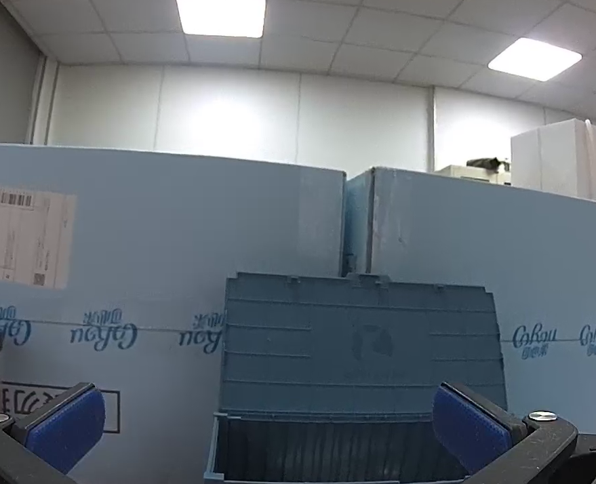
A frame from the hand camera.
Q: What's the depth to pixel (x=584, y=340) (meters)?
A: 0.431 m.
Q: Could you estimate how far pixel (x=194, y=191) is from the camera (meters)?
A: 0.383 m.
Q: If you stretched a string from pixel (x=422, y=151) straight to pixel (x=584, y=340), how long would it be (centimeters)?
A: 393.8 cm.
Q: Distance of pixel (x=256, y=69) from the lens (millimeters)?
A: 4101 mm.
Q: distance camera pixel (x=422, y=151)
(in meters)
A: 4.193 m.
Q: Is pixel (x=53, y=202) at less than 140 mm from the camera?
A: No.
